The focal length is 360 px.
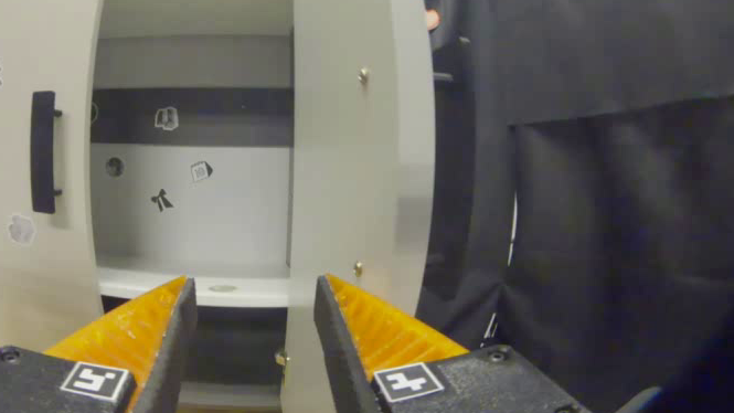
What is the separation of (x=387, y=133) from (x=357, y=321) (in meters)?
0.076

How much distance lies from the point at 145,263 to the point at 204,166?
230 millimetres

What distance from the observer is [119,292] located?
34.8 cm

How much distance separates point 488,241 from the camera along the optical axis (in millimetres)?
1117

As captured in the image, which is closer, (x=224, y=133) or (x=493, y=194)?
(x=224, y=133)

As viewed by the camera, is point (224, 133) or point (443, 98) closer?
point (224, 133)

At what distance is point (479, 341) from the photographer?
123.9 cm

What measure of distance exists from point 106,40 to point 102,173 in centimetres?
29.9

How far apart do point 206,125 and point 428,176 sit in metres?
0.547

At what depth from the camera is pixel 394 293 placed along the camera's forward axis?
131mm

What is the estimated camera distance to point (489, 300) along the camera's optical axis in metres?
1.185

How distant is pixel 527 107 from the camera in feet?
3.273

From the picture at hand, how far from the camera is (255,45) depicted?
1.798 feet

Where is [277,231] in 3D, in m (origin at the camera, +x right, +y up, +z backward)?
(-0.161, -0.054, -0.635)

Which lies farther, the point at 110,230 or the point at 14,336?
the point at 110,230

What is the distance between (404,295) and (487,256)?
108.4cm

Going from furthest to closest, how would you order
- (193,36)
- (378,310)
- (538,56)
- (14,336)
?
1. (538,56)
2. (193,36)
3. (14,336)
4. (378,310)

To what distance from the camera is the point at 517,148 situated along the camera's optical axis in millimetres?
1070

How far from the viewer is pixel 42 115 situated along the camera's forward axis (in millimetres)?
223

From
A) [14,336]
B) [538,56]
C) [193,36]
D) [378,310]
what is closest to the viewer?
[378,310]

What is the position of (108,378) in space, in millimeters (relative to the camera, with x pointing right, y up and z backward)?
(-54, -51, -58)

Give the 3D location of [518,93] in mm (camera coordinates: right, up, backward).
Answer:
(507, 364, -1010)

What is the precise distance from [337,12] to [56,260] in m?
0.413
